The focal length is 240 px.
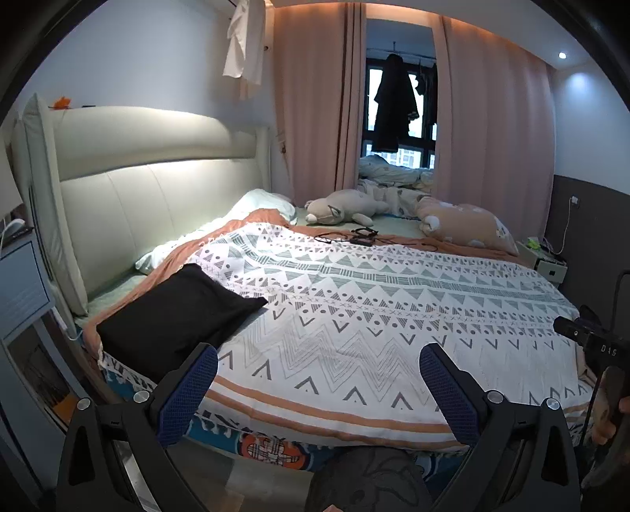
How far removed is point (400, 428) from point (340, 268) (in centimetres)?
58.3

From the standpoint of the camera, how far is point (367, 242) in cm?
105.3

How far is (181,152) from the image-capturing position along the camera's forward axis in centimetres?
90.0

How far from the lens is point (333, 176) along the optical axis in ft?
5.44

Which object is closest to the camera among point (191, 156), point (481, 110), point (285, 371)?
point (285, 371)

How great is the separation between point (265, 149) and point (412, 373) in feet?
5.74

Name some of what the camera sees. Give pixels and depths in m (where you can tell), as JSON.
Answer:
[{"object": "peach pillow", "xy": [465, 225], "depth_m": 1.116}, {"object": "padded cream headboard", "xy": [150, 173], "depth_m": 0.725}, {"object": "patterned white blanket", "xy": [374, 315], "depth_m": 0.574}, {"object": "plush toy", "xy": [343, 207], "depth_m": 1.355}, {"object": "black folded garment", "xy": [173, 315], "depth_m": 0.453}, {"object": "nightstand", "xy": [547, 264]}]

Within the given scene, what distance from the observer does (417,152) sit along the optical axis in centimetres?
220.4

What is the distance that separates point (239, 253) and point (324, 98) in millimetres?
1385

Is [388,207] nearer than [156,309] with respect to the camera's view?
No

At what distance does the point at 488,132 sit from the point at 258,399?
2.11 m

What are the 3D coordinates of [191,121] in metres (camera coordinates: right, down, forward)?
(-0.613, -0.748, 0.905)

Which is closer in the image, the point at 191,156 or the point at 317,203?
the point at 191,156

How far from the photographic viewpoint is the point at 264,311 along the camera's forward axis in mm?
555

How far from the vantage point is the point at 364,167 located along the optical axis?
5.951 feet

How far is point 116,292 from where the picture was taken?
0.59 m

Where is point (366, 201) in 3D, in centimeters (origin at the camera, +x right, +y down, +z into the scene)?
(32.7, -45.3, 146.8)

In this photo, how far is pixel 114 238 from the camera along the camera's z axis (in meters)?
0.59
